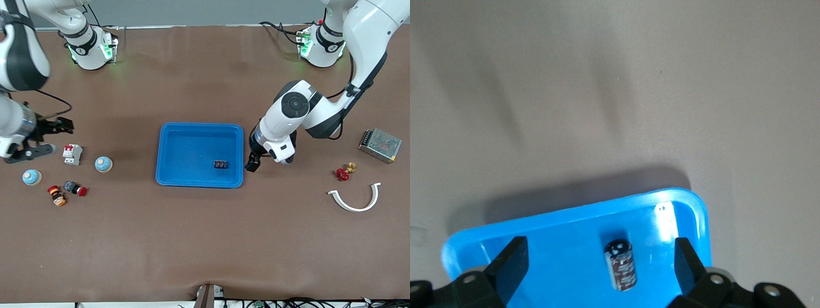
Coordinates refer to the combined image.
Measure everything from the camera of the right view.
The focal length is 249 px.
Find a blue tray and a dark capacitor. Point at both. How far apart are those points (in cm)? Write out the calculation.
Blue tray: at (558, 234), depth ≈ 27.2 cm
Dark capacitor: at (621, 263), depth ≈ 25.3 cm
Offset in the image plane ≈ 7.3 cm
Depth offset = 27.2 − 25.3 = 1.9 cm
Straight-line distance = √(offset in the image plane² + depth offset²) = √(7.3² + 1.9²) = 7.5 cm
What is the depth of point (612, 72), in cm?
22.4
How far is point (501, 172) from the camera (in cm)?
24.8
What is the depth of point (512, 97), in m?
0.225
